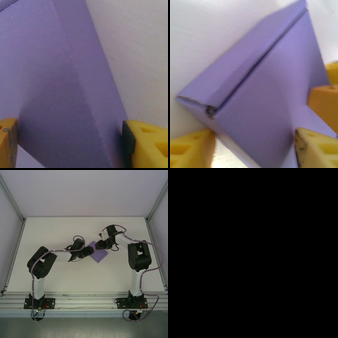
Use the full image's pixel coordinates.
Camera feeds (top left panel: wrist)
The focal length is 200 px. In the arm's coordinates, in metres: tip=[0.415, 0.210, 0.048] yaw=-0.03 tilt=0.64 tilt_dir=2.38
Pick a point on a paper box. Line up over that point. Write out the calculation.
Paper box: at (23, 70)
Going straight down, the gripper lands at: (72, 131)
Gap right in the picture ~ -0.018 m
Gap up in the picture ~ 0.028 m
Picture right, in the arm's axes = (cos(yaw), sin(yaw)) = (cos(-0.03), sin(-0.03)) = (1.000, -0.030)
Picture up, in the arm's axes = (-sin(yaw), cos(yaw)) = (0.030, 1.000)
Move = gap right * picture right + gap up * picture up = -0.018 * (1.000, -0.030) + 0.028 * (0.030, 1.000) = (-0.017, 0.029) m
New position = tip + move = (0.415, 0.210) + (-0.017, 0.029) = (0.398, 0.239) m
Distance to move = sqrt((-0.017)**2 + 0.029**2) = 0.034 m
Lined up before the move (within 0.02 m)? 0.034 >= 0.02, so no
